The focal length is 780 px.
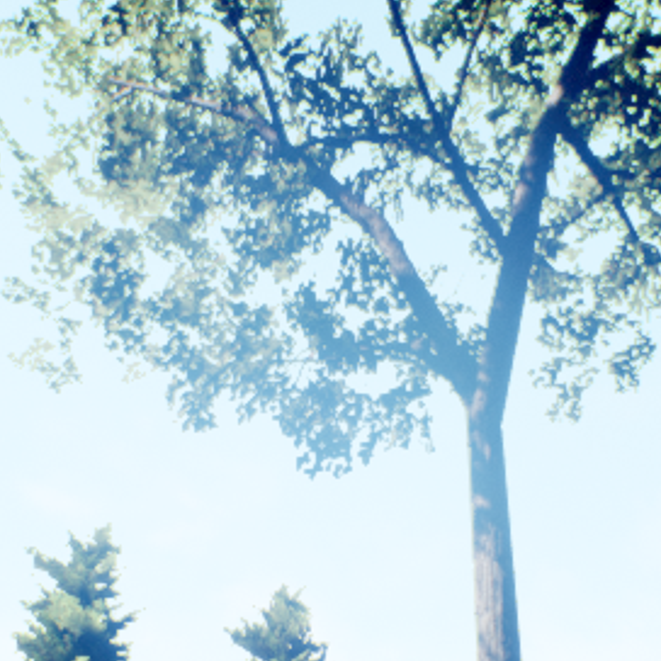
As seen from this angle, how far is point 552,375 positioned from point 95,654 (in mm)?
14127

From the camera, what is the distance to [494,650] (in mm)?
8572

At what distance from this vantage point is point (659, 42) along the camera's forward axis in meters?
15.0

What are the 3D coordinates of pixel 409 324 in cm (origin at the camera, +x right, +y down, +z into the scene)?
(137, 3, 1375)

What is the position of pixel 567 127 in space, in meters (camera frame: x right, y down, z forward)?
(3.70, -3.00, 12.94)

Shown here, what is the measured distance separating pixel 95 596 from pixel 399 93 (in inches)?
606

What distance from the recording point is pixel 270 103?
14.5 meters

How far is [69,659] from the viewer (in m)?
19.7

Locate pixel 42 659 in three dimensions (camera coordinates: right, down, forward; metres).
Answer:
(-7.80, 8.96, 19.69)

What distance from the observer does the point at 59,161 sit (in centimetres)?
1221

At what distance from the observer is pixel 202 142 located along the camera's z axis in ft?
39.8

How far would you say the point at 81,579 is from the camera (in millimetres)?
20797

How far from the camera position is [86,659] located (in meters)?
19.0

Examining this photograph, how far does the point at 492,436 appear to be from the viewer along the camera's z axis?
34.0 feet
